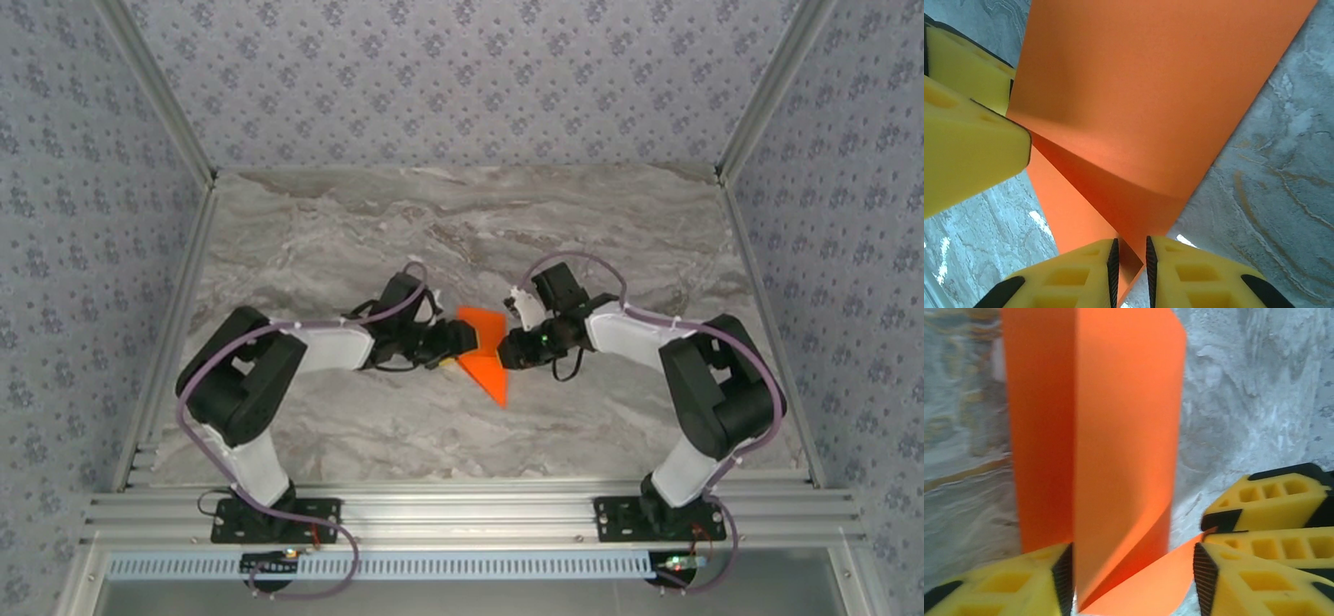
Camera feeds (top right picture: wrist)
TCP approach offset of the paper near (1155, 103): 3.3 cm
